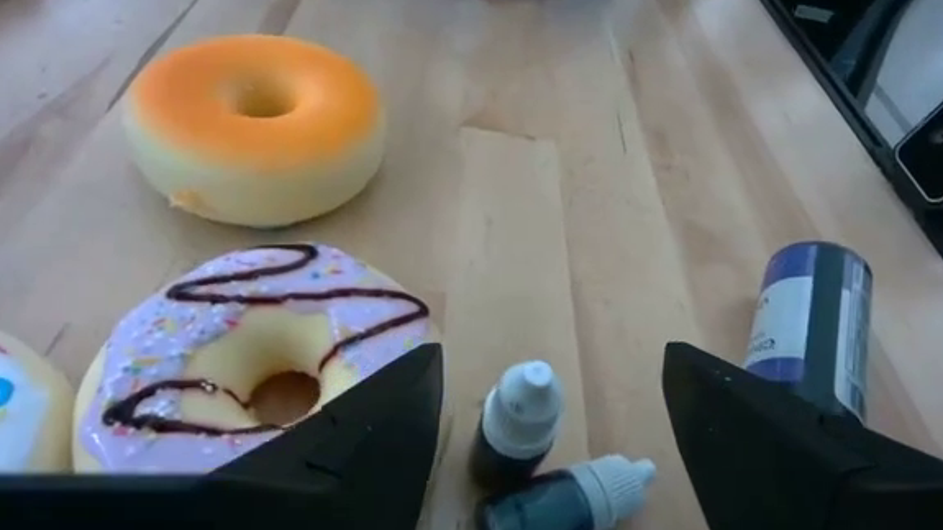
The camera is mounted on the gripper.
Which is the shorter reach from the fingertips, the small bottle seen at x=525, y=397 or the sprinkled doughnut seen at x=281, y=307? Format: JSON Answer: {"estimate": "small bottle"}
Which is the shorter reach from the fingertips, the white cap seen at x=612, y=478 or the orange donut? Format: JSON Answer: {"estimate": "white cap"}
